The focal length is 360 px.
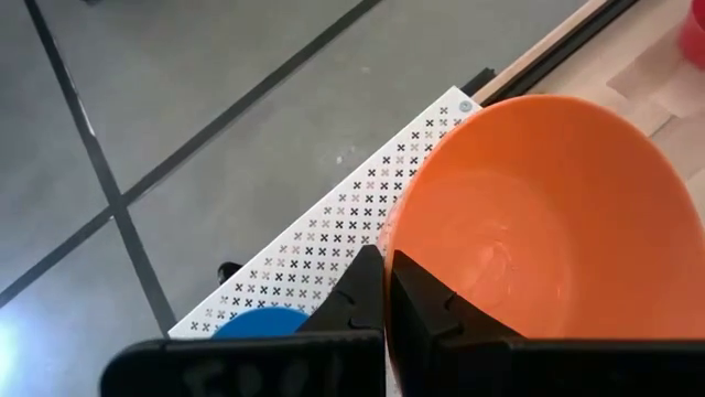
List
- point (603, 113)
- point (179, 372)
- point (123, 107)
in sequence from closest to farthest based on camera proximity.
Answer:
point (179, 372) < point (603, 113) < point (123, 107)

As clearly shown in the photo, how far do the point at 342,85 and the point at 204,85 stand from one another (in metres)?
0.73

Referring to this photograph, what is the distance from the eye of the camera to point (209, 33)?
1.88 meters

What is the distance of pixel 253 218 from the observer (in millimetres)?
1431

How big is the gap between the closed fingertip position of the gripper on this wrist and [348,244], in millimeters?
175

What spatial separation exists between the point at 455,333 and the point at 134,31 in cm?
257.1

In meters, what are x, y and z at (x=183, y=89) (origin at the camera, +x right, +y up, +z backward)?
(-0.867, 0.563, -1.785)

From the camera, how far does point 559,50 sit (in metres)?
0.43

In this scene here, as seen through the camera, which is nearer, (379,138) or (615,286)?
(615,286)

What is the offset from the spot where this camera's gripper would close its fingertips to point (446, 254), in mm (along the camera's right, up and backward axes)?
(26, -2, -34)

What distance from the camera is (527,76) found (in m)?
0.43

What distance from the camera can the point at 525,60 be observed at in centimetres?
43.6

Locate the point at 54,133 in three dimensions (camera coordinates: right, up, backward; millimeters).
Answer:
(-1641, 369, -1923)

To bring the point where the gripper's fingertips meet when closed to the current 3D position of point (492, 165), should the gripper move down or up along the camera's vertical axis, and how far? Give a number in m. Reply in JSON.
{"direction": "up", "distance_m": 0.033}

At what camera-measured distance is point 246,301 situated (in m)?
0.29

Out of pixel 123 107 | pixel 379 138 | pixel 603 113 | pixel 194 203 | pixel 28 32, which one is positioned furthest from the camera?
pixel 28 32

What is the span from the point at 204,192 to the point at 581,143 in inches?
62.52

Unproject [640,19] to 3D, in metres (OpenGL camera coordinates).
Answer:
(0.344, 0.220, -0.427)

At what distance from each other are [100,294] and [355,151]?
4.070ft

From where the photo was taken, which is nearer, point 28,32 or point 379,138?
point 379,138

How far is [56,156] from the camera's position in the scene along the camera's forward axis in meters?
1.86

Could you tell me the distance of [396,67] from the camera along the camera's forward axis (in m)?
1.50

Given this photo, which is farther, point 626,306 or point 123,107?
point 123,107

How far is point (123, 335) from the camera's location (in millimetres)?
1412

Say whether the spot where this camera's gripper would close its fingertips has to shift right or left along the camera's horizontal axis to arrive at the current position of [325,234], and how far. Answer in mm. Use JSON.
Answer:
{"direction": "left", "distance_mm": 34}

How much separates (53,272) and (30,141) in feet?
2.79

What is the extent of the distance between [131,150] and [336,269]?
1840 millimetres
